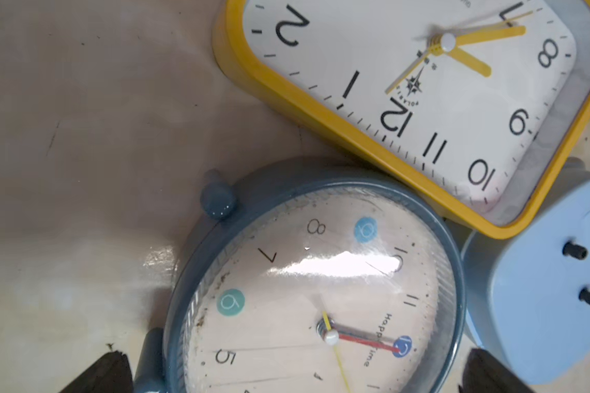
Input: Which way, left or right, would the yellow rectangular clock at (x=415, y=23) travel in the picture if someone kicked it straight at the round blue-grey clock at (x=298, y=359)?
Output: left
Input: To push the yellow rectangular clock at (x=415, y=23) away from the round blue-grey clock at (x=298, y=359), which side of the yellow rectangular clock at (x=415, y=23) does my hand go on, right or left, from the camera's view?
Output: left
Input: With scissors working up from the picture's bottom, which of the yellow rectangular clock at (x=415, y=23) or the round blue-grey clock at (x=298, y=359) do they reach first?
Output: the round blue-grey clock
